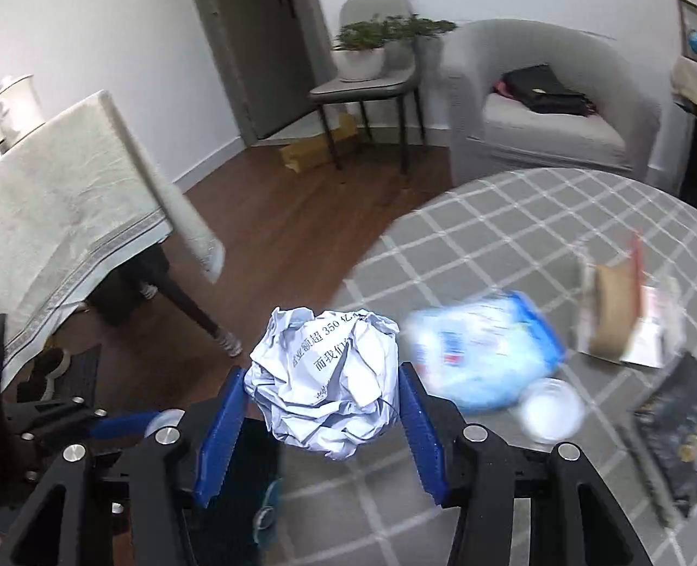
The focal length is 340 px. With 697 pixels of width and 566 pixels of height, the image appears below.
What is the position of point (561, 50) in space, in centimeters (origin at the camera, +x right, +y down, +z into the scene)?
(86.2, -89.7, 86.6)

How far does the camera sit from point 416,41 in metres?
1.153

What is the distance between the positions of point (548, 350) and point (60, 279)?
1.979ft

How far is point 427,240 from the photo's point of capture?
0.793 ft

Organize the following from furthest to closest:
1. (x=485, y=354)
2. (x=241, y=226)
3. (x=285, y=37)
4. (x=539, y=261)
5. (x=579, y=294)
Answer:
(x=285, y=37)
(x=241, y=226)
(x=539, y=261)
(x=579, y=294)
(x=485, y=354)

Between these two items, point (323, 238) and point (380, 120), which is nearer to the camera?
point (323, 238)

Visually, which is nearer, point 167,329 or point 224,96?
point 167,329

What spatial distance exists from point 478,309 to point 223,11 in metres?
2.455

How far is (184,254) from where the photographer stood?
50.80 inches

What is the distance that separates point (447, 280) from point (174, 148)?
2027mm

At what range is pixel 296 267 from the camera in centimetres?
108.3

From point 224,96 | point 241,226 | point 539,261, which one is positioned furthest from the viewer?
point 224,96

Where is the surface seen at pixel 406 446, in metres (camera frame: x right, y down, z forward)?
(0.028, 0.076, 0.141)

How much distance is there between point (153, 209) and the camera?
483 millimetres

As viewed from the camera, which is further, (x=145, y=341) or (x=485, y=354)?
(x=145, y=341)

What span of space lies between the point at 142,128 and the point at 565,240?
2003 mm

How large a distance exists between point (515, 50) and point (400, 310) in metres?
1.373

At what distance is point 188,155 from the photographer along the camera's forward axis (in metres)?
1.811

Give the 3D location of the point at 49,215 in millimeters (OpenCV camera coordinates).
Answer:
(-450, -105, 346)

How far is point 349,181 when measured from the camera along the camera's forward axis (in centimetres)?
145.1

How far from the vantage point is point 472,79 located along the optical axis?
76.4cm

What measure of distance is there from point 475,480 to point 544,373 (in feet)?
0.330

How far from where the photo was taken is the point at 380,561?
10.2 centimetres
